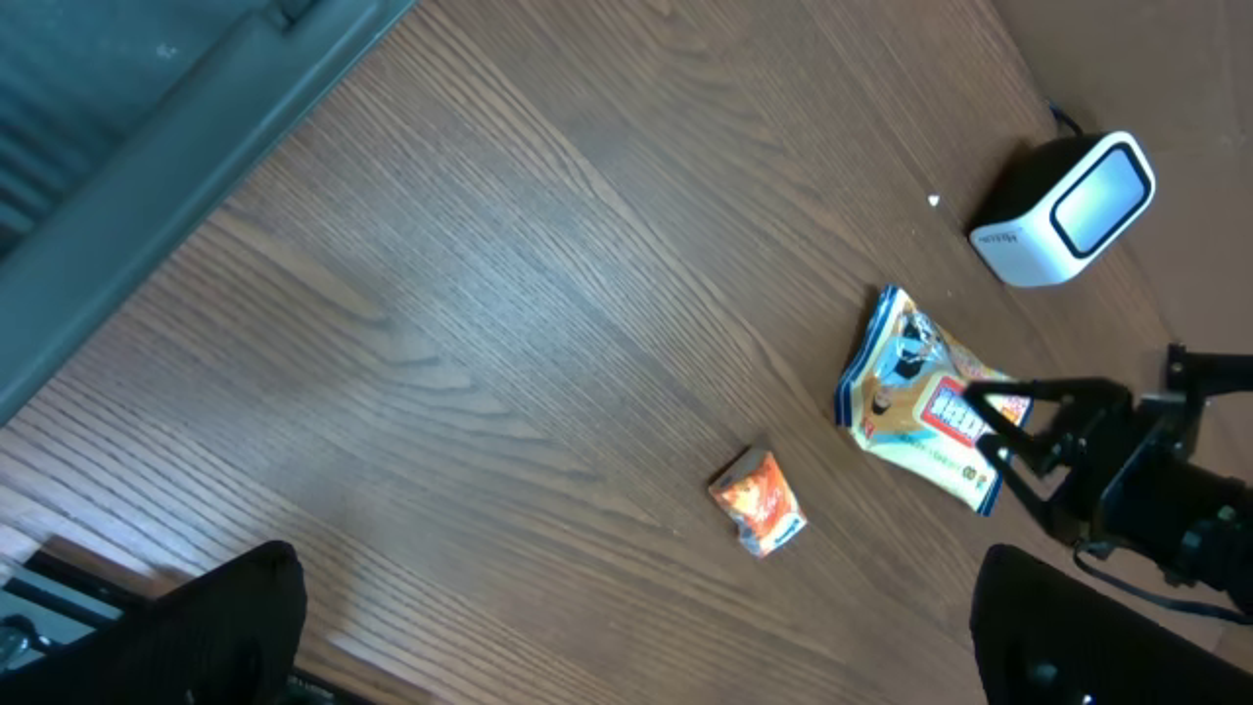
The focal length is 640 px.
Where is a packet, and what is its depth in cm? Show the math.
Location: (907, 418)
Edge pixels: (901, 465), (966, 349)
Apparent span = √((966 − 901)² + (465 − 349)²) = 133 px
Real span ≈ 11.7 cm
Distance = focal length × real span ÷ apparent span = 640 × 11.7 ÷ 133 = 56.3 cm
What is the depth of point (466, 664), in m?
0.439
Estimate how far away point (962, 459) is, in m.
0.549
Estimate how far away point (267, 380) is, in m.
0.366
